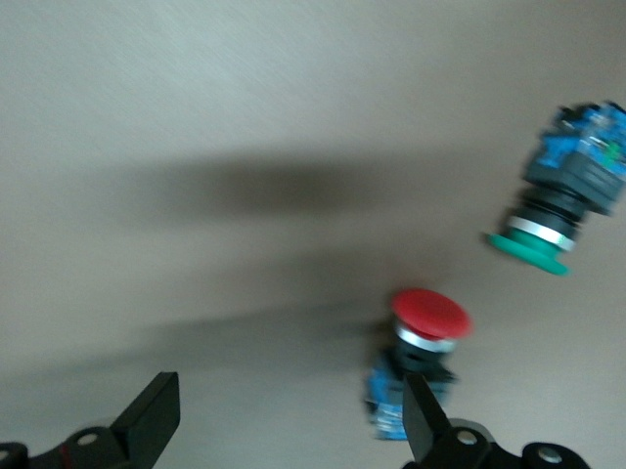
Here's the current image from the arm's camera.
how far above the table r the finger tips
The drop is 4.1 cm.

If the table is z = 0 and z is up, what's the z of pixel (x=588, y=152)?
It's 2.3 cm up.

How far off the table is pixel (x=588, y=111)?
Its height is 1.5 cm.

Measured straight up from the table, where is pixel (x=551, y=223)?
Its height is 2.2 cm.

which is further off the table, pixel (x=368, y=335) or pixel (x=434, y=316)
It's pixel (x=434, y=316).

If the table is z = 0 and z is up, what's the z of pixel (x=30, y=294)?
Its height is 0.0 cm.

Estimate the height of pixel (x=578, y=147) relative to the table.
It's 2.2 cm up.

